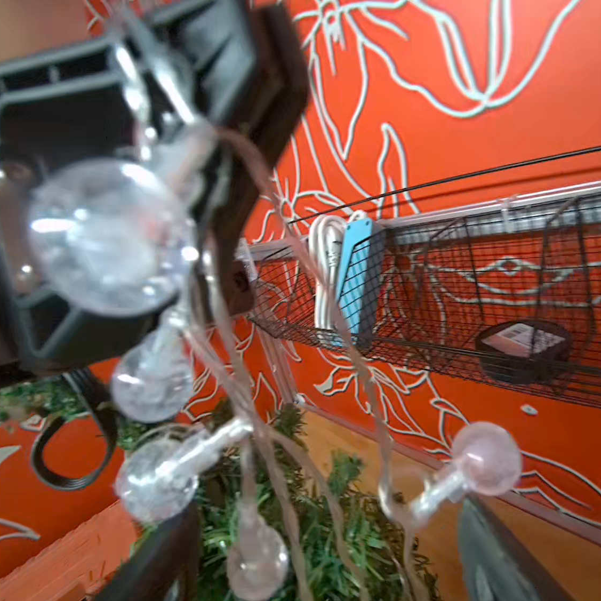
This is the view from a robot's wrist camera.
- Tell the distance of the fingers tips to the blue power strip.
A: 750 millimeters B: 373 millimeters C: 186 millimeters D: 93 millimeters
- B
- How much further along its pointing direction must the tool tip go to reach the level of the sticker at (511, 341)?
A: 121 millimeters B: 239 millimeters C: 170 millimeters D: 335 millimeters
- B
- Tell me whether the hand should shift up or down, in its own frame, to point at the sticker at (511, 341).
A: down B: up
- A
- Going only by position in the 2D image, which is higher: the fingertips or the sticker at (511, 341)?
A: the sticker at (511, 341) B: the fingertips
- A
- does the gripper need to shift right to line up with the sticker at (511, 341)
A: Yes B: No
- A
